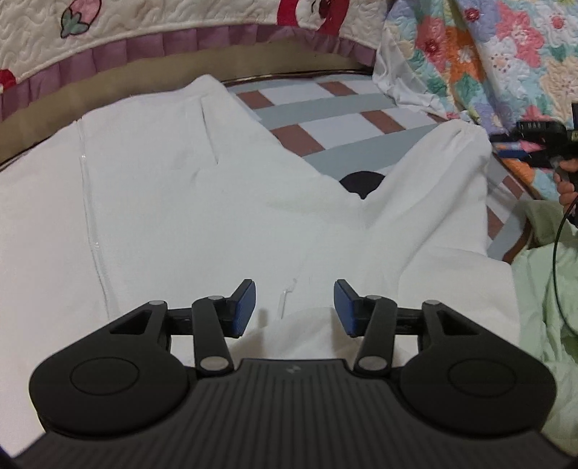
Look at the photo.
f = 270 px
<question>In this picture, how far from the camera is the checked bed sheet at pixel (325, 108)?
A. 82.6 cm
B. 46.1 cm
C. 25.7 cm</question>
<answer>B</answer>
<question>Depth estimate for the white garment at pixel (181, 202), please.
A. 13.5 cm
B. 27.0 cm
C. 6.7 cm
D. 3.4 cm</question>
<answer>B</answer>
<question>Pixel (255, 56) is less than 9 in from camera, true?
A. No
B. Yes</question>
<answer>A</answer>
